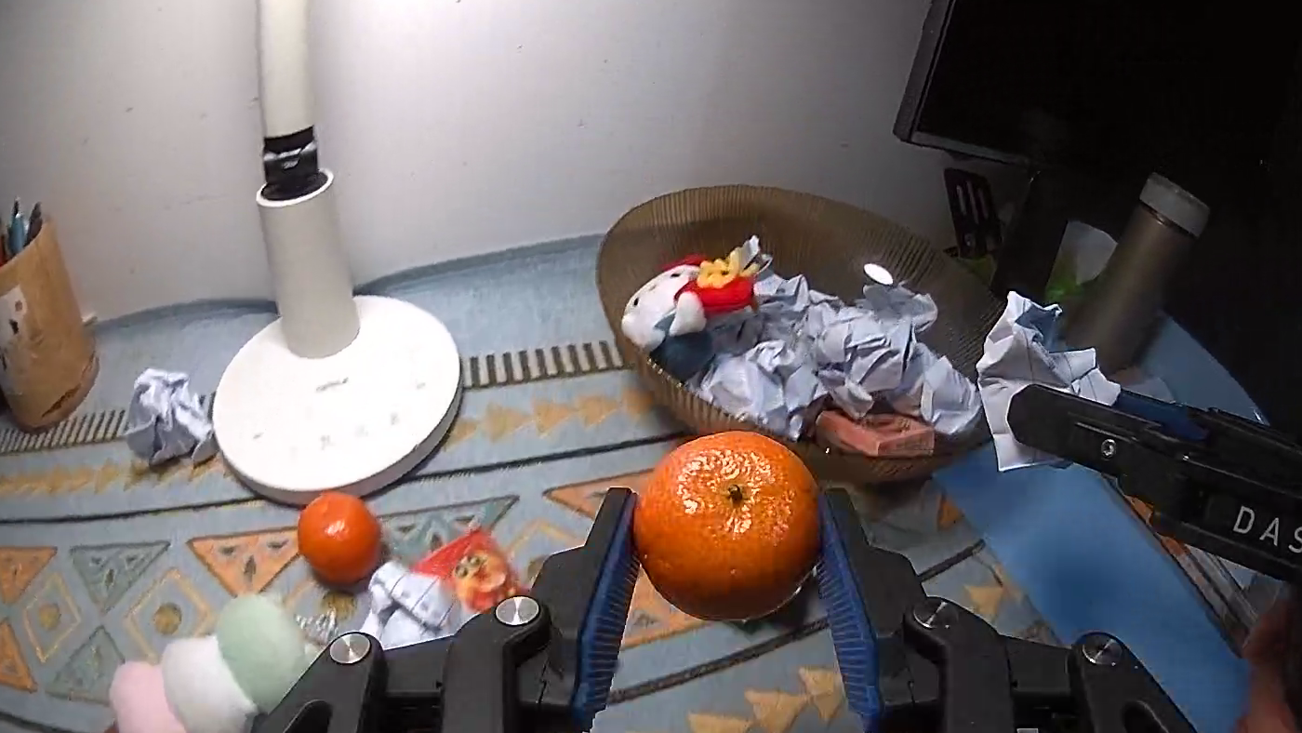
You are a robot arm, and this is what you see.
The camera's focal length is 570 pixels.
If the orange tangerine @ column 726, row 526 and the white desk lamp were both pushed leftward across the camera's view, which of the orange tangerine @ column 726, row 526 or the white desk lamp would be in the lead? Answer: The white desk lamp
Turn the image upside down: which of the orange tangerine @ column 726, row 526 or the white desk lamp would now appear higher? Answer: The orange tangerine
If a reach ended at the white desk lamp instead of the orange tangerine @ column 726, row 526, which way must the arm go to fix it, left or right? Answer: Right
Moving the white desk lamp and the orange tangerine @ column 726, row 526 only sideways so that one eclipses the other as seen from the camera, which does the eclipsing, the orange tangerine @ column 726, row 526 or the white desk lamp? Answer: The orange tangerine
